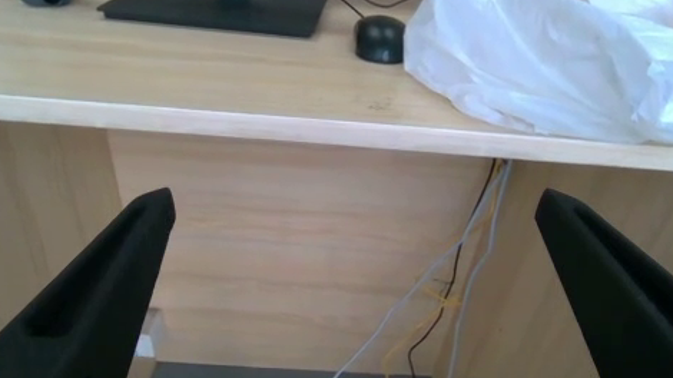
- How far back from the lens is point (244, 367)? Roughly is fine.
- about 117 cm
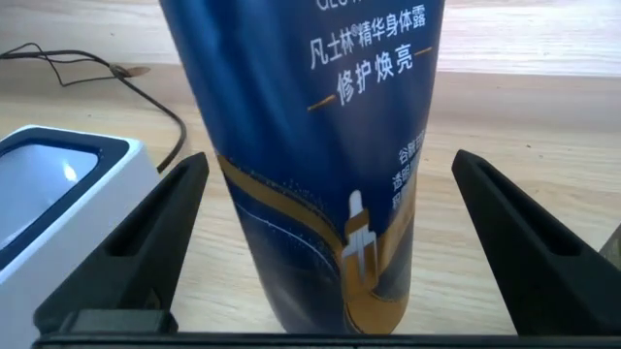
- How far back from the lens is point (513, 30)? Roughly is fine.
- about 33 cm
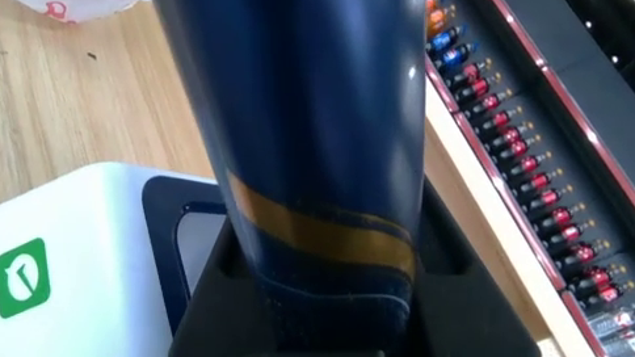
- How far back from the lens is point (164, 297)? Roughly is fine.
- about 11 cm
